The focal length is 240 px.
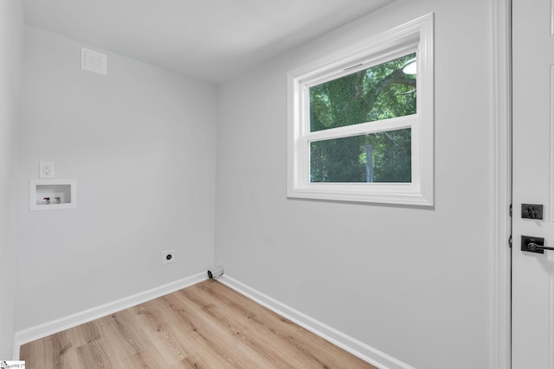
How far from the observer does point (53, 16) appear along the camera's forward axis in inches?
65.1

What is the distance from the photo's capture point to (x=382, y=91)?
1.66 metres

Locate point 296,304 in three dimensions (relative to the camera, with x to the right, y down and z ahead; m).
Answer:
(0.16, 1.01, 2.04)

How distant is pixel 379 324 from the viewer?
1561 millimetres

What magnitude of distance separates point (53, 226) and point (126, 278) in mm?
743

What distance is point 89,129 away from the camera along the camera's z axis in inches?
79.1

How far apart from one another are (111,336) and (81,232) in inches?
33.1

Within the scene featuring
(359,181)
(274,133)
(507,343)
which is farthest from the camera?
(274,133)

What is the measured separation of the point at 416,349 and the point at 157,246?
7.52 ft

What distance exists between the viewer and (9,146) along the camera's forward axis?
1.21 meters

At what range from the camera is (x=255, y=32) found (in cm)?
184

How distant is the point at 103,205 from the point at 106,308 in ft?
2.92

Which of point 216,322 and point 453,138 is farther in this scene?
point 216,322

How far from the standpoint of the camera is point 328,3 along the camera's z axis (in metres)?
1.52

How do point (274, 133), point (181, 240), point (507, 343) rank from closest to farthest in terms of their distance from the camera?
point (507, 343), point (274, 133), point (181, 240)

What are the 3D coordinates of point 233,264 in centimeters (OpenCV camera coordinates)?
(-48, 87, 265)

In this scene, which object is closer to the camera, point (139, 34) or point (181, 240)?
point (139, 34)

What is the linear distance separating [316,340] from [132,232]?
73.1 inches

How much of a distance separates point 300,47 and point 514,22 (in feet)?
4.35

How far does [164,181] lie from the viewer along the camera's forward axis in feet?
8.13

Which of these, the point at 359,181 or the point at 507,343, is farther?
the point at 359,181

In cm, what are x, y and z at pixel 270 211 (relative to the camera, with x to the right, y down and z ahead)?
(-6, 25, 226)

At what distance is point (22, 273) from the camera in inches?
68.1
